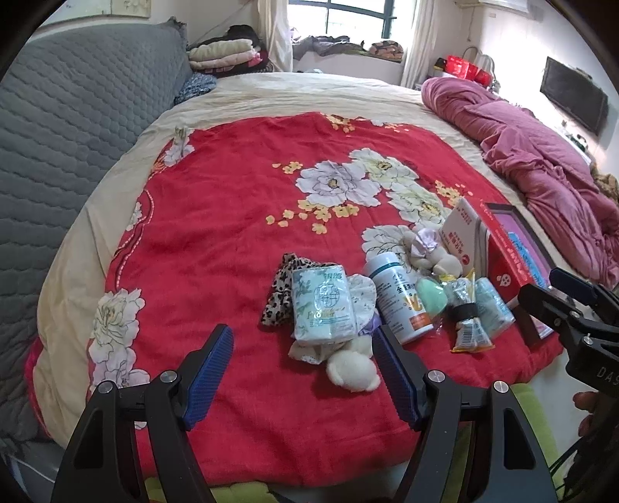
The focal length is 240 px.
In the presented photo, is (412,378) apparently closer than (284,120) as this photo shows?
Yes

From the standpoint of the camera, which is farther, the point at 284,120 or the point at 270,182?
the point at 284,120

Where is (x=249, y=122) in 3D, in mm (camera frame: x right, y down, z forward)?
(-151, -386, 554)

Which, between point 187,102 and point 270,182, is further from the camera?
point 187,102

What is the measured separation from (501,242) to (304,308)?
0.293 metres

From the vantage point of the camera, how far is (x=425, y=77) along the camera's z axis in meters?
2.068

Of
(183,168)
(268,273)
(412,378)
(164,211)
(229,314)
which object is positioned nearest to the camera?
(412,378)

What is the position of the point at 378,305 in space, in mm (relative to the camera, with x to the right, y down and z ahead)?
(87, 48, 273)

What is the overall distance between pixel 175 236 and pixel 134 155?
45.8cm

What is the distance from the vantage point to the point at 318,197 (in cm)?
40.9

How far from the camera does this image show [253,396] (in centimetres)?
20.5

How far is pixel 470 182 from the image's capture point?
19.78 inches

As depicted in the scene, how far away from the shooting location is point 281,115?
2.211 feet

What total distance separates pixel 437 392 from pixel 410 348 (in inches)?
8.03

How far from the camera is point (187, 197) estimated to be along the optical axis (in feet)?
1.280

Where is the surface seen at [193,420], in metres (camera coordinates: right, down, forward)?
(-0.038, 0.053, 0.062)

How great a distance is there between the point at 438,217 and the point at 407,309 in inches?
9.56

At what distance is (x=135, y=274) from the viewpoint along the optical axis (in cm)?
28.7

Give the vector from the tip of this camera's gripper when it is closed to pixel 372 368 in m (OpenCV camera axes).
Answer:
(0.066, 0.068, 0.083)

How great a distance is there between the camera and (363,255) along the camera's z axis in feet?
1.071

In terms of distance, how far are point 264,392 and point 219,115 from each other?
82.9cm

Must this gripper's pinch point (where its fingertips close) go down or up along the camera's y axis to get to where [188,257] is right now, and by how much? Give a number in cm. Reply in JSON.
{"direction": "up", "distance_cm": 4.6}

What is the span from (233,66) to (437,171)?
1662mm

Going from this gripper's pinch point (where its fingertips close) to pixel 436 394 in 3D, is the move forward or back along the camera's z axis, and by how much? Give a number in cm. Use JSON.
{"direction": "back", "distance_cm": 6.5}

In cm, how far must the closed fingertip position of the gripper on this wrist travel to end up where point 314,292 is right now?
9.5

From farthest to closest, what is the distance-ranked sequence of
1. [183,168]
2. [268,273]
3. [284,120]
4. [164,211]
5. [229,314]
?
[284,120]
[183,168]
[164,211]
[268,273]
[229,314]

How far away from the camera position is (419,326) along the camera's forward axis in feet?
0.756
